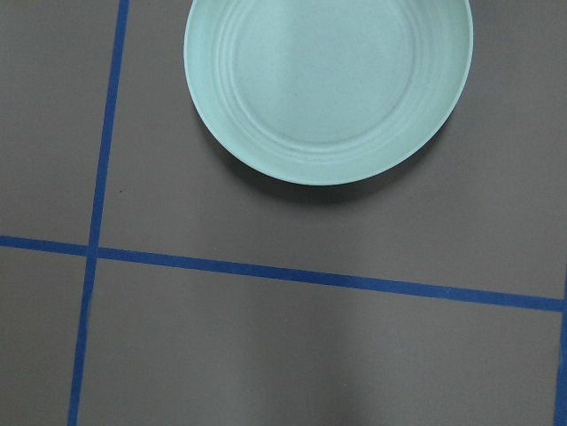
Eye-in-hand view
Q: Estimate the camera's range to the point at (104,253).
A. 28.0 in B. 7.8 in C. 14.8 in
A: C.
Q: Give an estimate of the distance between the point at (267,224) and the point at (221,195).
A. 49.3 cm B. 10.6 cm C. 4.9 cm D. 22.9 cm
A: C.
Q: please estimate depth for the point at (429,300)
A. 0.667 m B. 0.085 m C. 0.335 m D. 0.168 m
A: C.
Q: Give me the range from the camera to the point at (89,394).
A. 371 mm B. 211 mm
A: A.
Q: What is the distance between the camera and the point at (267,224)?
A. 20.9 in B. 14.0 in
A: B.
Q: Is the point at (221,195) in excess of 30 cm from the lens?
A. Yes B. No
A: A.
